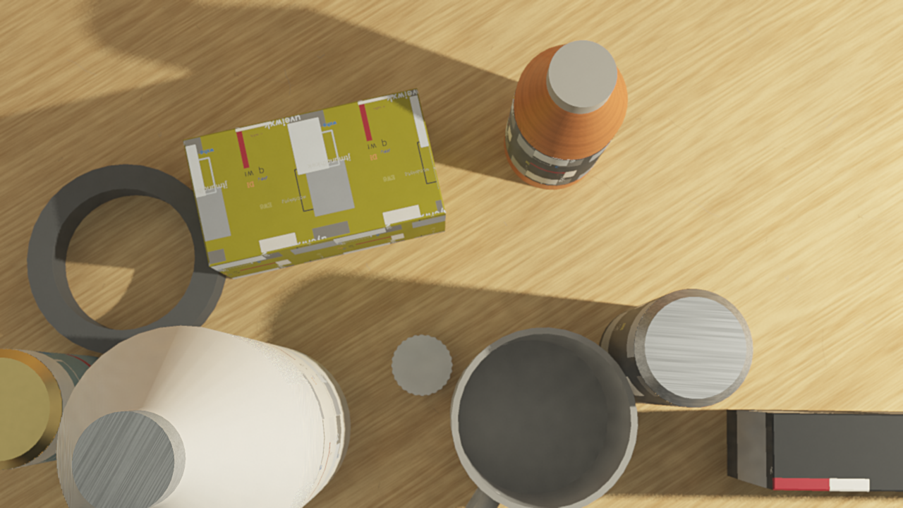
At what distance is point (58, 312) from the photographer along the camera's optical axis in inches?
25.52

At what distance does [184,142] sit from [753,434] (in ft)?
1.05

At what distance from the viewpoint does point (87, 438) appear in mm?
358

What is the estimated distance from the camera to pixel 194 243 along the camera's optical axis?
25.71 inches

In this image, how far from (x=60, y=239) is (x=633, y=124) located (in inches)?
12.65

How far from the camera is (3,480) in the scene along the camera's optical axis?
66.2 centimetres

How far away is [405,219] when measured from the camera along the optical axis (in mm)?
604

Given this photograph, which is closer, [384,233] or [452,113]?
[384,233]

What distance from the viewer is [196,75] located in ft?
2.25

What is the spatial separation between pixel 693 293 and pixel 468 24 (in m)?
0.23

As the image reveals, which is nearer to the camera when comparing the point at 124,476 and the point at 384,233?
the point at 124,476

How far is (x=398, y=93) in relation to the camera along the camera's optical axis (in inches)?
24.06

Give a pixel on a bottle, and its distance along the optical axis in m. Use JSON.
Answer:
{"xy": [564, 114], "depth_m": 0.552}

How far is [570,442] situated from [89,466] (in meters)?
0.35

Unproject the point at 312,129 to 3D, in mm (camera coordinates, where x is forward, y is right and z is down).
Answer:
(609, -69, -62)

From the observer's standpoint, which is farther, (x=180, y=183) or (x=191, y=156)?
(x=180, y=183)

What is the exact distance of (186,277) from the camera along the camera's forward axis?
2.214ft

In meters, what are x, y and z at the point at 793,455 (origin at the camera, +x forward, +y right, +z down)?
(0.575, 0.161, 0.095)
